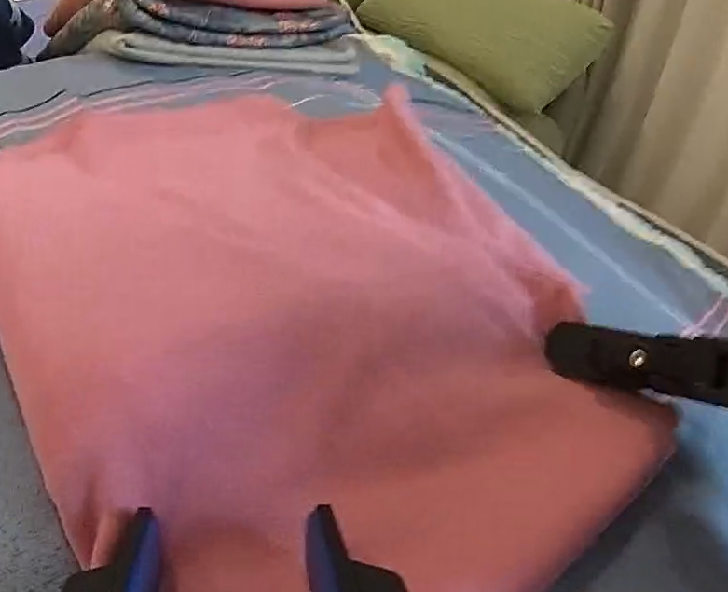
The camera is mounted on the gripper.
How far is point 694,181 to the pink garment at 289,296 (cm)?
Answer: 120.3 centimeters
Distance of point 534,394 relative to point 483,530 (cm)?
Answer: 5.9 centimeters
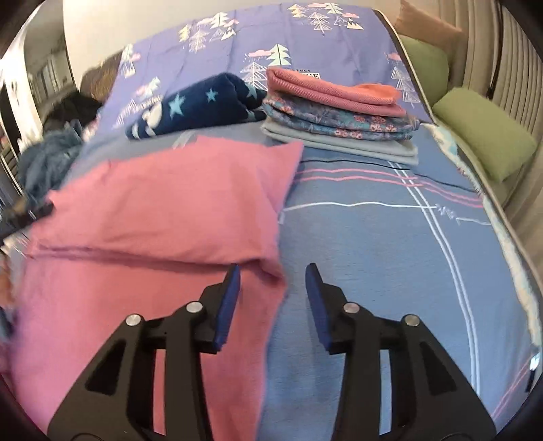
How far is the bed at 373,237 to the rolled navy blanket at 193,105 (cm)?
Answer: 38.8 centimeters
Distance of point 157,374 relative to point 318,199 (cm)?
Answer: 19.0 centimeters
